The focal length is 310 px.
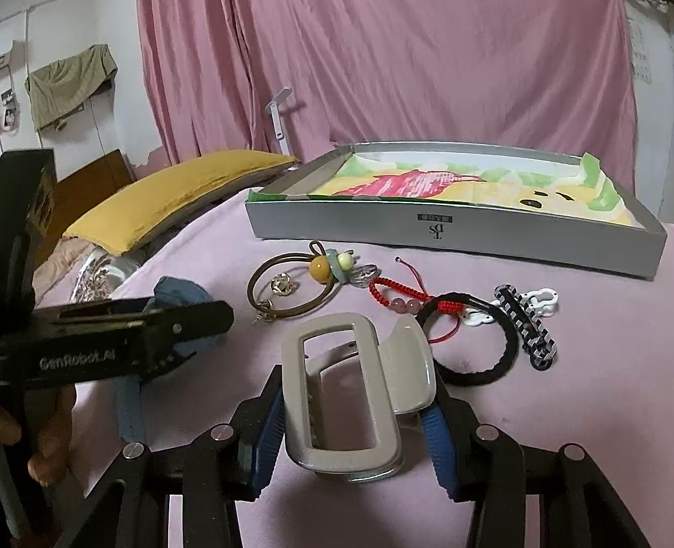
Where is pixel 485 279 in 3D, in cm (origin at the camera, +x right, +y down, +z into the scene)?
(9.3, 0.2, 18.0)

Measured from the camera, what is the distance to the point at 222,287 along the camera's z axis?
0.749ft

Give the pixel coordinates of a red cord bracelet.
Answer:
[399, 292]

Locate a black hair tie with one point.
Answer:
(490,358)

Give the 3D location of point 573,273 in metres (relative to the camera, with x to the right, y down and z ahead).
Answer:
(0.160, -0.003, 0.167)

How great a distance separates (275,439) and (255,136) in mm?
1509

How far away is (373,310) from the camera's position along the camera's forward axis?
17.7 centimetres

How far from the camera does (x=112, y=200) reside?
0.600 metres

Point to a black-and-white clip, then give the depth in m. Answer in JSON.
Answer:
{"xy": [526, 328], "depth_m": 0.131}

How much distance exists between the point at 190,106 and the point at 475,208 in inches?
73.45

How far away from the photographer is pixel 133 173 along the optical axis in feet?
7.146

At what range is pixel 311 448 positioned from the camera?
0.274 ft

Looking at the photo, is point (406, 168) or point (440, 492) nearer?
point (440, 492)

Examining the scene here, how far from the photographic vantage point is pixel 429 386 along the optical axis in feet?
0.279

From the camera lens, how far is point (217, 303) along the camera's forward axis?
15.4 cm

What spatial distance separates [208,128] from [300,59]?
710mm

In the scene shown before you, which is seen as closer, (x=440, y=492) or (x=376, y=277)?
(x=440, y=492)

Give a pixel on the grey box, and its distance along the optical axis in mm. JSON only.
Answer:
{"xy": [450, 232], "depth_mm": 196}

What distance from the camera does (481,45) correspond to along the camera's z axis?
79.6 centimetres

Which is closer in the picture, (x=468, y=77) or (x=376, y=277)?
(x=376, y=277)

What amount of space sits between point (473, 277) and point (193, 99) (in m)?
1.859
